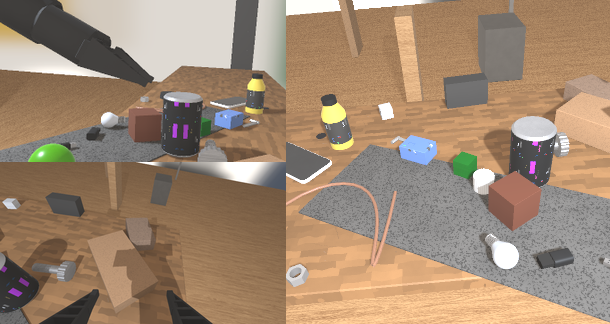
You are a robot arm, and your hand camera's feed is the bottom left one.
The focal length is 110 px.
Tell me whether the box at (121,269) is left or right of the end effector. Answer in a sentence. Relative to my fingers, the box at (121,269) is on my left.
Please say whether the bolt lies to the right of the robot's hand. Nope
